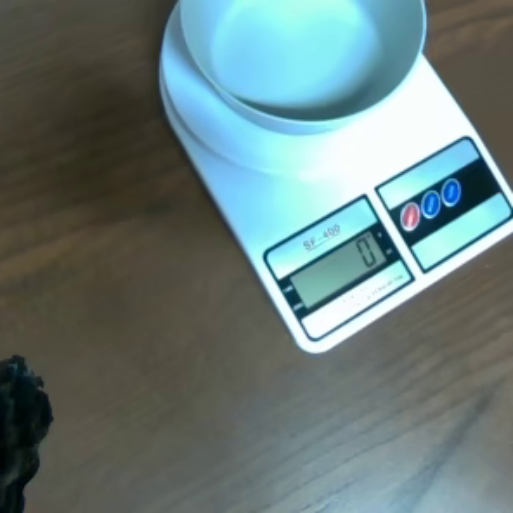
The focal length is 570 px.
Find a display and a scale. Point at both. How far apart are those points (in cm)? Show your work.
Display: pixel (357, 259), depth ≈ 31.0 cm
Scale: pixel (364, 203), depth ≈ 31.5 cm
Offset in the image plane ≈ 3.1 cm
Depth offset = 31.5 - 31.0 = 0.5 cm
Straight-line distance = sqrt(offset in the image plane^2 + depth offset^2) = sqrt(3.1^2 + 0.5^2) = 3.1 cm
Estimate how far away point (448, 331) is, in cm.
32.2
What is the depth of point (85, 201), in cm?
32.1
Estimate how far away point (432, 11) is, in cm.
37.8
